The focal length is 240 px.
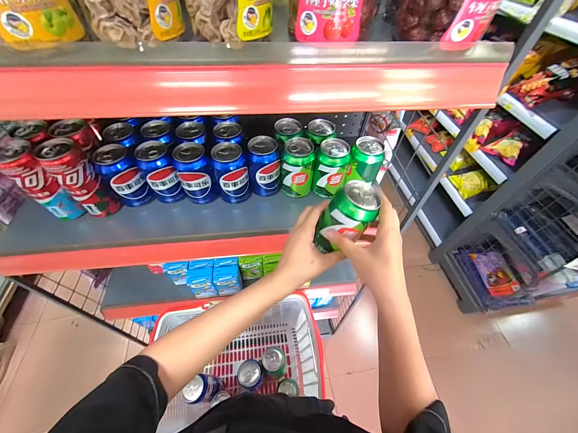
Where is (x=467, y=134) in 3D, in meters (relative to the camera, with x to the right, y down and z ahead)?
(0.231, -0.106, 0.316)

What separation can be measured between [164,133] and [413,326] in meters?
0.518

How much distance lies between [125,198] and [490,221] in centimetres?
149.1

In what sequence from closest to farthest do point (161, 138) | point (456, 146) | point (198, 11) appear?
point (198, 11), point (456, 146), point (161, 138)

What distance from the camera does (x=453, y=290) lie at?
147.7 cm

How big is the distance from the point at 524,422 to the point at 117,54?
6.383ft

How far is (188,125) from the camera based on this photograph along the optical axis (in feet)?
1.540

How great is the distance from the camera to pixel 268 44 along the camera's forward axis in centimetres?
26.2

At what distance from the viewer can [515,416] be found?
1184 millimetres

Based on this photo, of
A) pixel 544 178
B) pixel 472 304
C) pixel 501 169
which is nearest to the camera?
pixel 544 178

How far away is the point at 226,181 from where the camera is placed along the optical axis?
1.473 ft

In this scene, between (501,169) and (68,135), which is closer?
(68,135)

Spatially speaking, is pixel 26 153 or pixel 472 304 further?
pixel 472 304

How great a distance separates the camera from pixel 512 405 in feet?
3.989

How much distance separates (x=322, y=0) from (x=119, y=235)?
539 millimetres

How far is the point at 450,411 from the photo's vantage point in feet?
4.318

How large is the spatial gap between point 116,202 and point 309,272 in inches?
15.90

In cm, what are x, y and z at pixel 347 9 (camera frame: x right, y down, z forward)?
(4.9, -17.4, 20.5)

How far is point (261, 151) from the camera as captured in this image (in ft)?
1.454

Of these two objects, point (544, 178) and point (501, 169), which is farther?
point (501, 169)

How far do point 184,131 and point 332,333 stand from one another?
1.127m

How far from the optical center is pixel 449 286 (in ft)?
4.930

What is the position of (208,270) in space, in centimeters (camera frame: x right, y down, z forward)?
(-21.4, 14.6, 65.2)
